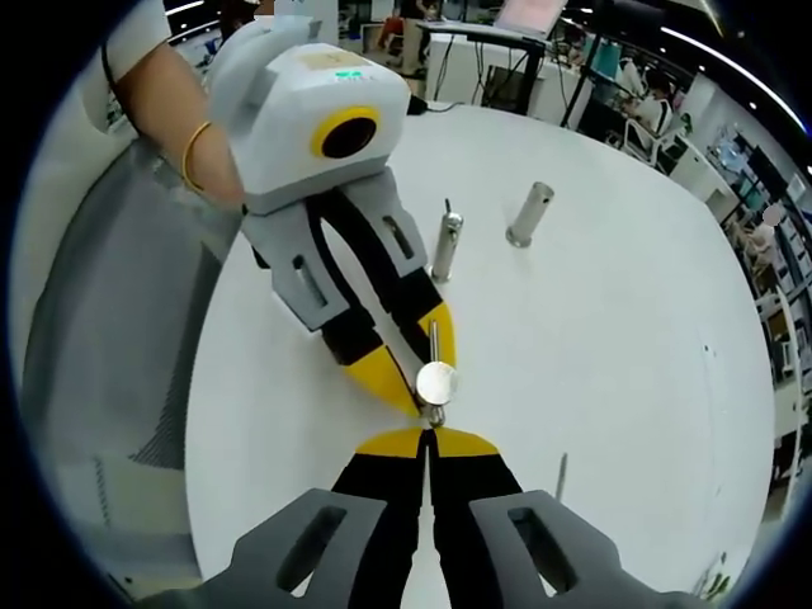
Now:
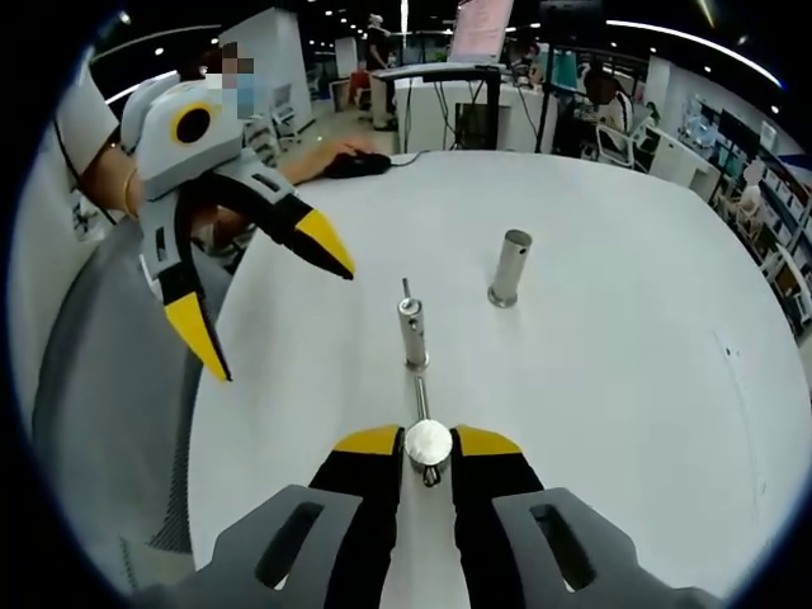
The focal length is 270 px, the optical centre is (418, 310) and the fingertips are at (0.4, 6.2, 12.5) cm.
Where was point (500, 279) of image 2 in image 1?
[520, 221]
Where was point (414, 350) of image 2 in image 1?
[441, 263]
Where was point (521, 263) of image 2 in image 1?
[541, 212]
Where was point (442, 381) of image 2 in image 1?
[458, 298]
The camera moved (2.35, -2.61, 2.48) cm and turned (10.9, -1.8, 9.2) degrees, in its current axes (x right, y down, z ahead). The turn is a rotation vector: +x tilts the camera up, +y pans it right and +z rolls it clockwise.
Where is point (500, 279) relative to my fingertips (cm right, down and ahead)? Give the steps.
In image 1: (520, 221)
Lens distortion: too large to triangulate
Depth by eye ≈ 20.1 cm
Right of the camera ≈ 6.3 cm
Down from the camera ≈ -2.4 cm
Offset = (right, down, depth) − fingertips = (6.3, -2.4, 20.1) − (0.4, 6.2, 12.5) = (5.9, -8.6, 7.6) cm
Would closing now pinch that exact spot? no
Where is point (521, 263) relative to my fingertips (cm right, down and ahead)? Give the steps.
In image 1: (541, 212)
Lens distortion: too large to triangulate
Depth by eye ≈ 18.0 cm
Right of the camera ≈ 7.3 cm
Down from the camera ≈ -3.3 cm
Offset = (right, down, depth) − fingertips = (7.3, -3.3, 18.0) − (0.4, 6.2, 12.5) = (6.9, -9.5, 5.5) cm
Would closing now pinch that exact spot? no
